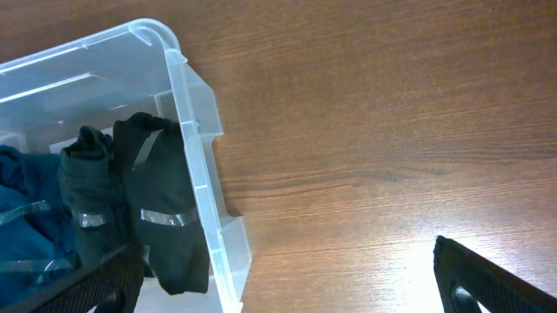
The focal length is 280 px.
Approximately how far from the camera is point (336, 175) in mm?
338

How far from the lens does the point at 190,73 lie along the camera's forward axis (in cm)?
25.6

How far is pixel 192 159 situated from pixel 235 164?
0.431 feet

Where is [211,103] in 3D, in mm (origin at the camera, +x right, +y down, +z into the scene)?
(-79, -62, 342)

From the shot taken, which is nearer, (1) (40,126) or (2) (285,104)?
(2) (285,104)

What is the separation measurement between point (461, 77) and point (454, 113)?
0.134ft

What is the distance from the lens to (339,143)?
1.104 feet

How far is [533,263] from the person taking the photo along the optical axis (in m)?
0.312

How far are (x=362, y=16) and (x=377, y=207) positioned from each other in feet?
0.739

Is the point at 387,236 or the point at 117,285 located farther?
the point at 387,236

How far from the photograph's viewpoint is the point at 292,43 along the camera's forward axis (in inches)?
13.44

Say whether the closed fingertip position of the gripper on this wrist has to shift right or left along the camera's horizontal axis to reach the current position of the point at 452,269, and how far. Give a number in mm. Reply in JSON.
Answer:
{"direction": "right", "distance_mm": 48}

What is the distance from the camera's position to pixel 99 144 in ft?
0.924

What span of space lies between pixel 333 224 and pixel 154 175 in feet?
0.686

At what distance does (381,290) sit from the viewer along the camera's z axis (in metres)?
0.334

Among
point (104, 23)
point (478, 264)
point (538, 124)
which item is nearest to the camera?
point (478, 264)

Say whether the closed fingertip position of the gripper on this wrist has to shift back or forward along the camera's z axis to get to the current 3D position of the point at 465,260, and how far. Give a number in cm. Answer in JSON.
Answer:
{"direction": "back", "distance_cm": 1.9}

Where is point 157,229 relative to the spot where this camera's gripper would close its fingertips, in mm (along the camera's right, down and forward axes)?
(-120, 40, 189)

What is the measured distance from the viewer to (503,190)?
1.031 feet

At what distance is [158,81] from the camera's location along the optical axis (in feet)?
1.086

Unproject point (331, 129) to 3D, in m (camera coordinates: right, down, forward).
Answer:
(0.066, -0.030, 0.337)

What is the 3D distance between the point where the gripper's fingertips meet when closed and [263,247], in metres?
0.269

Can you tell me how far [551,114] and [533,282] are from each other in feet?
0.613

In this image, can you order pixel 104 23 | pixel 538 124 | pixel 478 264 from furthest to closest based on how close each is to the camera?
pixel 104 23, pixel 538 124, pixel 478 264

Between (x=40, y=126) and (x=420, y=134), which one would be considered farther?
(x=40, y=126)

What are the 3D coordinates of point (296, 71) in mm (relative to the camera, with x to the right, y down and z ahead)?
(25, -101, 341)

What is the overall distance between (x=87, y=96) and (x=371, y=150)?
13.30 inches
